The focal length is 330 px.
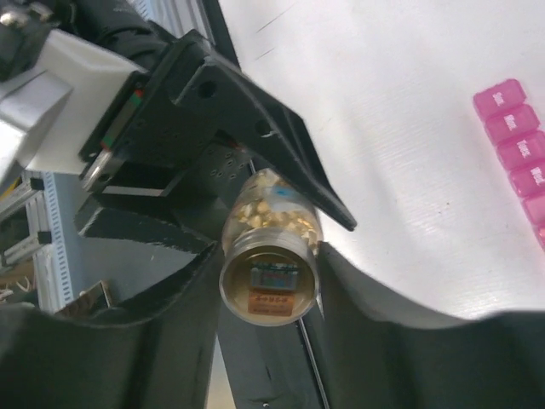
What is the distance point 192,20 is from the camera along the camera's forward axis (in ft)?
1.781

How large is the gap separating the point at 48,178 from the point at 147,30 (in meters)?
0.677

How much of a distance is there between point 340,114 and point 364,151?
59 millimetres

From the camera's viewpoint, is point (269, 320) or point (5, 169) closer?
point (5, 169)

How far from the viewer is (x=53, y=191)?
70.5 cm

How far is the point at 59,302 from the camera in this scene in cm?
66.8

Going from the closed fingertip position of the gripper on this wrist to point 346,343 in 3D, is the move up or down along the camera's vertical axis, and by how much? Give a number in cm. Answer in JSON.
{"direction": "down", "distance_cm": 1.9}

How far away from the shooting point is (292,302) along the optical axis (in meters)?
0.135

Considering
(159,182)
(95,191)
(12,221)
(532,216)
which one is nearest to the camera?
(95,191)

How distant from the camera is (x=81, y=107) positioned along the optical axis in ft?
0.425

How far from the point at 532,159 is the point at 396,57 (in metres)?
0.185

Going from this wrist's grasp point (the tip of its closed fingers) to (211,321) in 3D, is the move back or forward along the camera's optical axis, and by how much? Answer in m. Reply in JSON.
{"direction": "back", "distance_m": 0.033}

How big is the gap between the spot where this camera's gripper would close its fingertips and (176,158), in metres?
0.066

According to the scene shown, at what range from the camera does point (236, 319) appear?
47.2 cm

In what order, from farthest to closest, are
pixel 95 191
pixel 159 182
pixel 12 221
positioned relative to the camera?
pixel 12 221
pixel 159 182
pixel 95 191

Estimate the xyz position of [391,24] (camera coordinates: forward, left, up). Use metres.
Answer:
(0.397, -0.142, 0.223)

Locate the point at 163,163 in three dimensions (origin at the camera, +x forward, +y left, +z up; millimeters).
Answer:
(164, 54, 23)

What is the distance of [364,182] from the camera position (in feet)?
1.317

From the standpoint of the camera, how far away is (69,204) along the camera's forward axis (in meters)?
0.674

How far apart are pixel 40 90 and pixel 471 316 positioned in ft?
1.299

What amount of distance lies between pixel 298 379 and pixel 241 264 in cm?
35.7

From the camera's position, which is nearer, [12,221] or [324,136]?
[324,136]

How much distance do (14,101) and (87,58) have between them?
4.0 centimetres

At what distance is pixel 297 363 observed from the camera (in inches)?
16.81

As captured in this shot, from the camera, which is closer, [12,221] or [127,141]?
[127,141]

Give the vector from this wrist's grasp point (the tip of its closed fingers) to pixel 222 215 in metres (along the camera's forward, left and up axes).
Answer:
(0.063, 0.031, 0.014)

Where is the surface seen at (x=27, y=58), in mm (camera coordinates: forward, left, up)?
(97, 73, 45)
